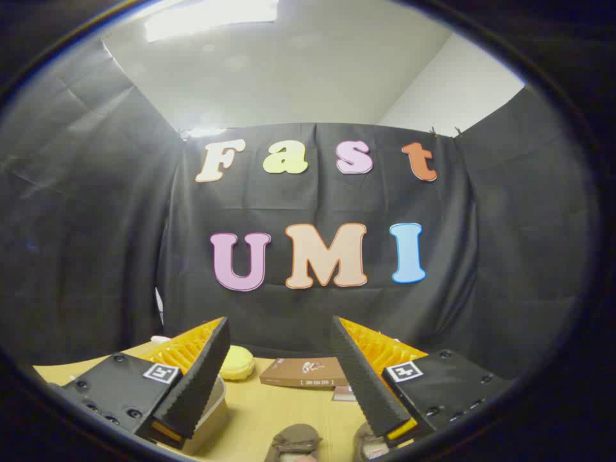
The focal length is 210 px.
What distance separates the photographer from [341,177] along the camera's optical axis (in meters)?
1.027

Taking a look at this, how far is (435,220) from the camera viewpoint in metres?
0.922

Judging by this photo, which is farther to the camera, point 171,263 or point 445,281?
point 171,263

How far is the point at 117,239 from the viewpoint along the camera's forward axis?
0.636 m

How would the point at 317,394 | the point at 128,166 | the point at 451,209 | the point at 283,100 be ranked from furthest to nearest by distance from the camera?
1. the point at 283,100
2. the point at 451,209
3. the point at 128,166
4. the point at 317,394

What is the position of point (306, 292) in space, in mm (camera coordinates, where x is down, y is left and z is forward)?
(318, 3, 908)

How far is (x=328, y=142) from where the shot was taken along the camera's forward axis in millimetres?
1090

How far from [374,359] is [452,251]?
100.6 cm

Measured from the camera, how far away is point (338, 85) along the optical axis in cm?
162.5

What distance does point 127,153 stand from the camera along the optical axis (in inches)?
26.04

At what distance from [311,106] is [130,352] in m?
2.629

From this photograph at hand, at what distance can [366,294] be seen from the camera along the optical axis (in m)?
0.878

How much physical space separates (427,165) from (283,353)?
52.83 inches

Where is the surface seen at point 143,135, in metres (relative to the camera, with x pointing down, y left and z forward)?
(-0.607, 0.853, 0.751)

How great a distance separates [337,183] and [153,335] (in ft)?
4.355

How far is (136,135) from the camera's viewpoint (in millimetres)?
701

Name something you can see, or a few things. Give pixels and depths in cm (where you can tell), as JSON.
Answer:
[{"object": "flat brown rectangular box", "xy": [302, 373], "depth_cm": 49.9}, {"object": "pale container", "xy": [210, 410]}, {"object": "table", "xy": [282, 410]}]
